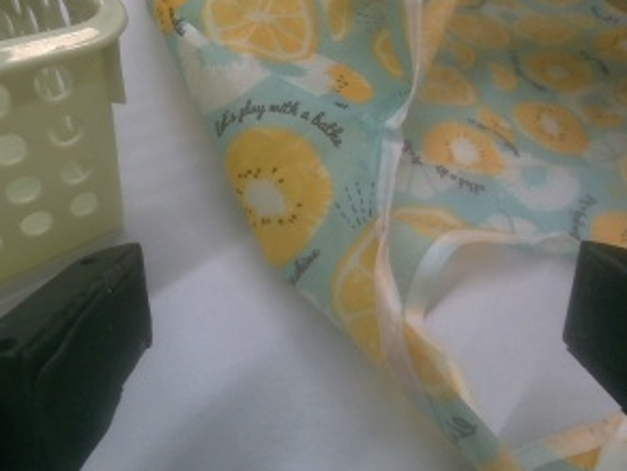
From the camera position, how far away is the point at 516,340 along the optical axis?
17.9 cm

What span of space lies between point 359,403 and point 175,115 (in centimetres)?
16.0

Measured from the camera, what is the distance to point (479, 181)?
8.73 inches

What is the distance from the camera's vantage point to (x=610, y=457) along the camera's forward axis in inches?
5.80

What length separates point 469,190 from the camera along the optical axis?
21.6cm

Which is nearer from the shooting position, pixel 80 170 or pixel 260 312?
pixel 80 170

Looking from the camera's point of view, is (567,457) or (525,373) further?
(525,373)

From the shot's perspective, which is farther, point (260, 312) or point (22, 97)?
point (260, 312)

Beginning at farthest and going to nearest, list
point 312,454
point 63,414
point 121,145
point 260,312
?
1. point 121,145
2. point 260,312
3. point 312,454
4. point 63,414

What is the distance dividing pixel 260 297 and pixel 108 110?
0.08m

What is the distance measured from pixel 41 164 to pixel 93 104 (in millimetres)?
23

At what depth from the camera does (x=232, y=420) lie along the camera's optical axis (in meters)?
0.14

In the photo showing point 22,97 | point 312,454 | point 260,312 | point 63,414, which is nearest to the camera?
point 63,414

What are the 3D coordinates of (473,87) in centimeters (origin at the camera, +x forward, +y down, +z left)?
(26.0, -8.3, -8.9)

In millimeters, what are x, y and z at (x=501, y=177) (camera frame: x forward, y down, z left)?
(226, -28, -91)

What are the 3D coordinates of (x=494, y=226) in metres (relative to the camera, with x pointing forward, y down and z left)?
(0.207, -0.004, -0.080)

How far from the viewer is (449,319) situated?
0.588 ft

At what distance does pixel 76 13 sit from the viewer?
0.13 m

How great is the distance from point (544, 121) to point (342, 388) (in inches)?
7.46

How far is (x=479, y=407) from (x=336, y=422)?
5.1 centimetres

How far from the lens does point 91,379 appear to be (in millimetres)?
69

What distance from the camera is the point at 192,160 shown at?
21.0 cm

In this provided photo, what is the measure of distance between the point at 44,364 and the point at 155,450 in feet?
0.28
